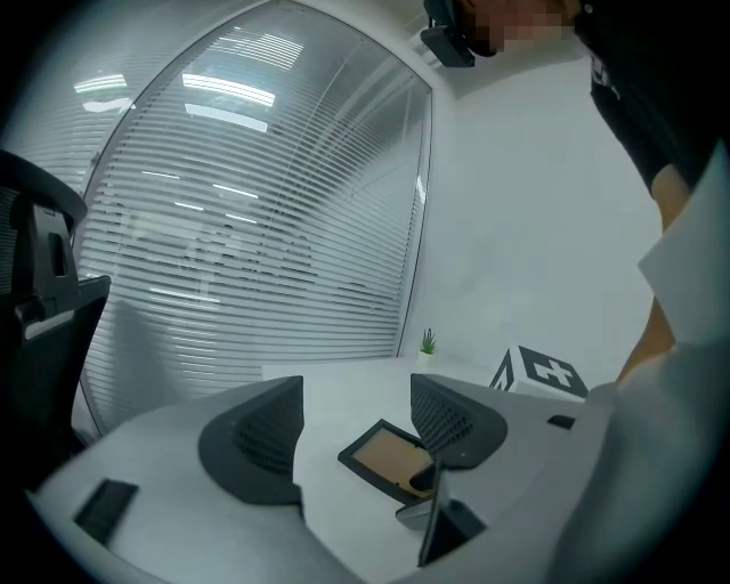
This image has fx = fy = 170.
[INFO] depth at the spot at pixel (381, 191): 22.6 inches
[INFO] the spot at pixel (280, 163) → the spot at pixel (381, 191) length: 14.0 inches
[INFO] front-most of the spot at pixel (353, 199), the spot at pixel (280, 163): the spot at pixel (280, 163)
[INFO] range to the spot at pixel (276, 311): 16.2 inches
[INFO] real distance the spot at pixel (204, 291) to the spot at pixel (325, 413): 14.5 inches
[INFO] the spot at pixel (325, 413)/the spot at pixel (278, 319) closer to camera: the spot at pixel (325, 413)
